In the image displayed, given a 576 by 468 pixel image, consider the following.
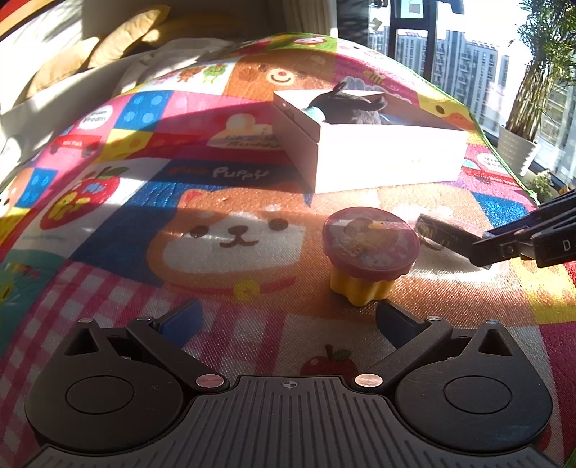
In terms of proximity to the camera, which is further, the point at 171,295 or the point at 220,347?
the point at 171,295

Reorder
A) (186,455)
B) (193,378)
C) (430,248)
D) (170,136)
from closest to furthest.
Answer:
(186,455), (193,378), (430,248), (170,136)

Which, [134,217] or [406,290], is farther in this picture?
[134,217]

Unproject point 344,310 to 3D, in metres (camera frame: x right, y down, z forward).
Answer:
(0.034, 0.043, 0.156)

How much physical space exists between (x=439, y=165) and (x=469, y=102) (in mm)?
2623

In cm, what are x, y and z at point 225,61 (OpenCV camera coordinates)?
(-13.0, -36.3, 45.8)

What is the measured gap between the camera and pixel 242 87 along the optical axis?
0.432 m

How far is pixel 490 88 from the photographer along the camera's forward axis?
165.8 cm

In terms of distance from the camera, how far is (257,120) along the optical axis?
0.419 m

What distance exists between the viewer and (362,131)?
0.226 metres

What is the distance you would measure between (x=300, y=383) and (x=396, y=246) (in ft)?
0.326

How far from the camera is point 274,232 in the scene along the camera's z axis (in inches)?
8.39

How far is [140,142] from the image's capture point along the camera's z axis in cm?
39.1

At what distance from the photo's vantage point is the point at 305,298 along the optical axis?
163 millimetres

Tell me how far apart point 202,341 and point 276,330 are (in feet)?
0.138

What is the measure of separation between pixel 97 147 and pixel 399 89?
2.027 ft

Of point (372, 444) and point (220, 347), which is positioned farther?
point (220, 347)

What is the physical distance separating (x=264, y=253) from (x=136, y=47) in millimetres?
1152

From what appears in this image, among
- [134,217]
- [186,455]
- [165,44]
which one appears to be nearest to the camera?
[186,455]

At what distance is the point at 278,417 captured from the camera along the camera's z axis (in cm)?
4.9

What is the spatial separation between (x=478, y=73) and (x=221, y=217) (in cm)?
279.5

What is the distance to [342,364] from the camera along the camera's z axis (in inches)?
5.08

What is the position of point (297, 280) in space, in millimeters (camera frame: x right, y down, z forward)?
(6, 27, 175)
